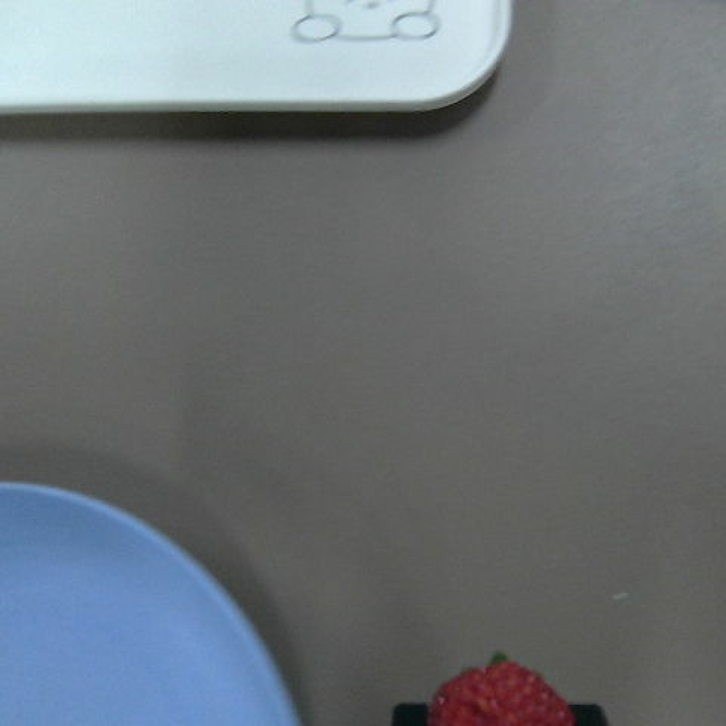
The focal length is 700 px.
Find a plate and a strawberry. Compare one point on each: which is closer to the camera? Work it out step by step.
Plate: at (89, 607), depth ≈ 24.5 cm
Strawberry: at (499, 701), depth ≈ 13.7 cm
Comparison: 13.7 < 24.5
Closer: strawberry
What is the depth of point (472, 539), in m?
0.238
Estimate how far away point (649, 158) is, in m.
0.255
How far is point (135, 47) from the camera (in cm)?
28.8
